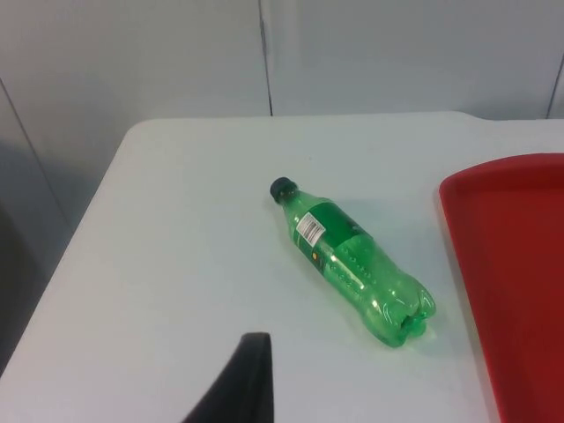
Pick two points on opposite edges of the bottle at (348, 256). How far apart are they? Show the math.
Real size ≈ 5.9 cm
Edges: (326, 279), (369, 236)
Size in the image = sqrt((369 - 326)^2 + (279 - 236)^2) = 61 px
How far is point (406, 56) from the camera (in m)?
0.72
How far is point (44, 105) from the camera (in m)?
0.80
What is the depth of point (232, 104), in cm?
78.4
